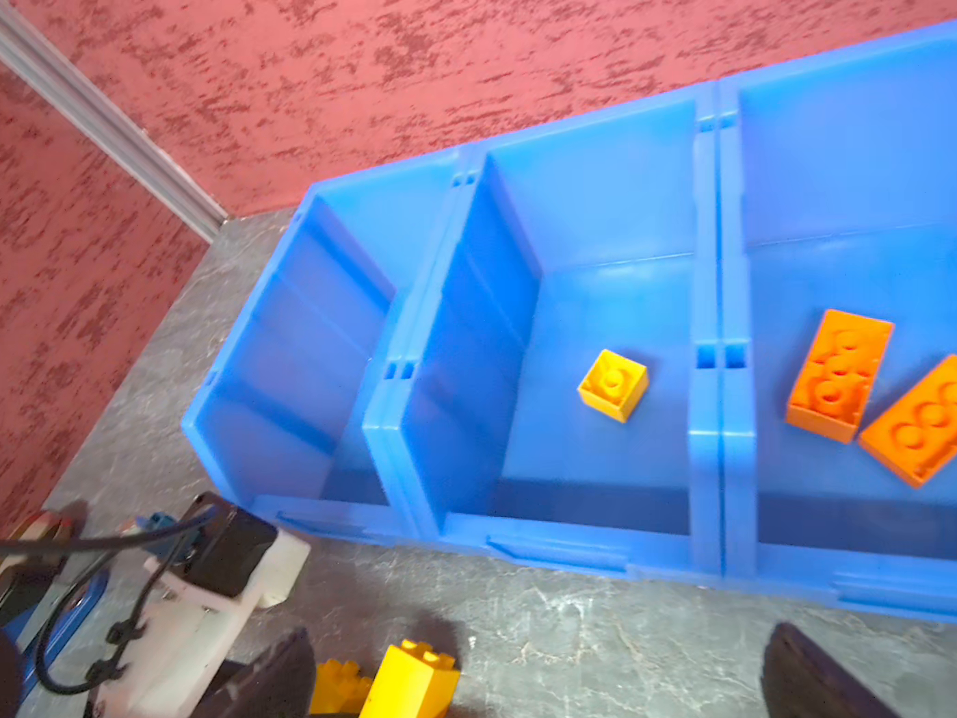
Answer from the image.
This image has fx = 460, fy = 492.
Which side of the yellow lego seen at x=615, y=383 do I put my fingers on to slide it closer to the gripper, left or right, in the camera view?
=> right
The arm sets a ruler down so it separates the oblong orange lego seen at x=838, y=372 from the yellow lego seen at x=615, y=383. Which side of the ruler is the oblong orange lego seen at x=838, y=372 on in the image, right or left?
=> right
